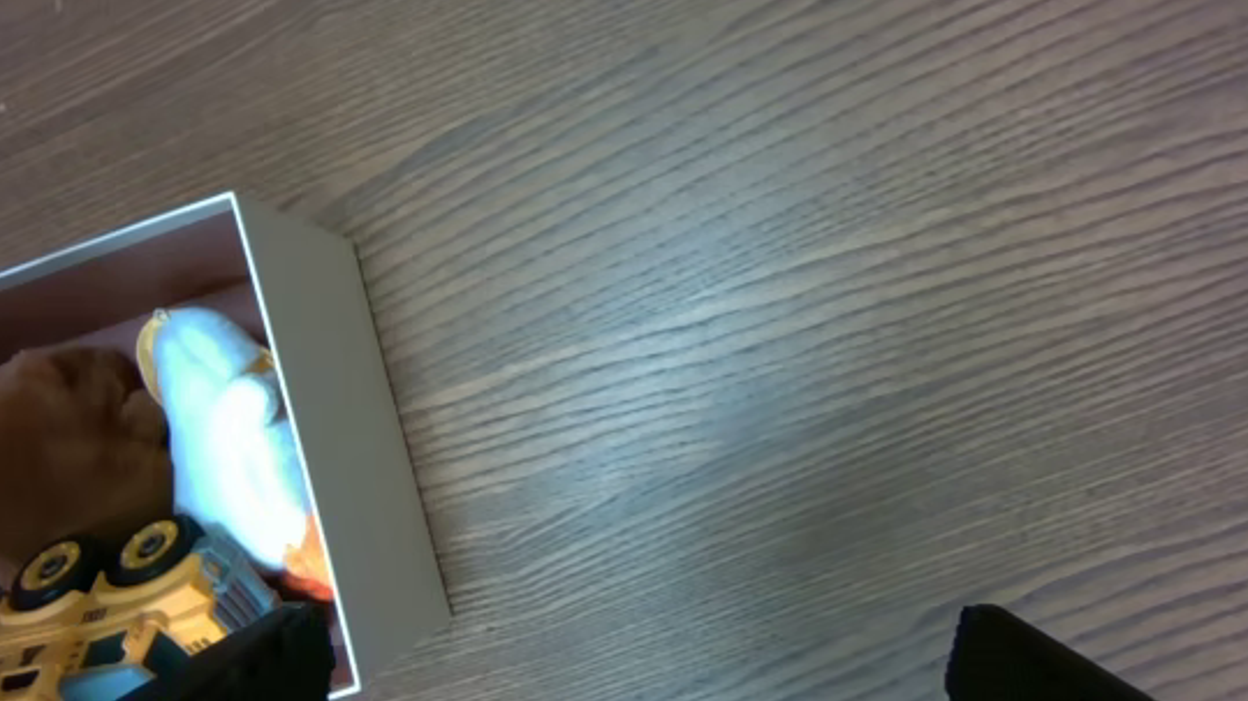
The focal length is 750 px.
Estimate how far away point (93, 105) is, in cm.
39.7
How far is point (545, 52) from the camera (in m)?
0.363
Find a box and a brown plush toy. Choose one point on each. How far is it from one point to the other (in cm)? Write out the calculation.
Box: at (225, 257), depth ≈ 34.2 cm
Brown plush toy: at (45, 433), depth ≈ 30.6 cm
Gap in the image plane ≈ 9.6 cm
Depth gap = 34.2 − 30.6 = 3.6 cm
Distance = √(gap in the image plane² + depth gap²) = √(9.6² + 3.6²) = 10.3 cm
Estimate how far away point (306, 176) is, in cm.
37.8
